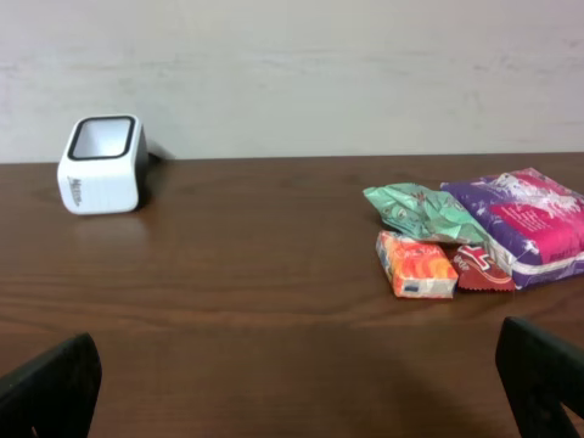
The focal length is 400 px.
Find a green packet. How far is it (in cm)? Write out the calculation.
Pixel: (420, 211)
Opposite edges: (368, 198), (484, 230)
Size in the image = √((484 - 368)² + (230 - 198)²) = 120 px
Physical size ≈ 11.0 cm
Depth = focal length × physical size / size in the image = 400 × 11.0 / 120 = 36.7 cm
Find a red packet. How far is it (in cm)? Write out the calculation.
Pixel: (482, 278)
Opposite edges: (484, 251), (484, 290)
Size in the image = 290 - 251 = 39 px
Physical size ≈ 3.4 cm
Depth = focal length × physical size / size in the image = 400 × 3.4 / 39 = 34.9 cm
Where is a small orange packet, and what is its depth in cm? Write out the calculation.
Pixel: (420, 271)
Opposite edges: (380, 260), (455, 281)
Size in the image = √((455 - 380)² + (281 - 260)²) = 78 px
Physical size ≈ 6.7 cm
Depth = focal length × physical size / size in the image = 400 × 6.7 / 78 = 34.4 cm
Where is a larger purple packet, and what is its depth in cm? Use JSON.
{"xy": [557, 239], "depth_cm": 33.1}
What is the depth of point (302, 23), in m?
0.517
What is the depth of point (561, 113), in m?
0.587
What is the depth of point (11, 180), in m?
0.559
